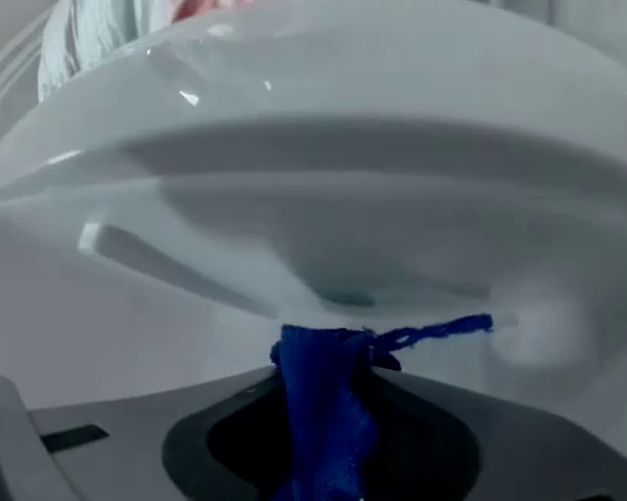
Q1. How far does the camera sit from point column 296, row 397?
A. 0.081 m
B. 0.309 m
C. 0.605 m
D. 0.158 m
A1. A.

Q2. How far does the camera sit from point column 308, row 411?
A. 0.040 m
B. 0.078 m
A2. B.

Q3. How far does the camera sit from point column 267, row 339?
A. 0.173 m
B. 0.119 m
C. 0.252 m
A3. A.

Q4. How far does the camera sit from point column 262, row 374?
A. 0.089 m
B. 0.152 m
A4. A.

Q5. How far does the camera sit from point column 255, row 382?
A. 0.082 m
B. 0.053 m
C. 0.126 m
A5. A.

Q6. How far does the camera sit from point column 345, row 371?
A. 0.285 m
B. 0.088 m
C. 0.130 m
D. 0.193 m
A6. B.

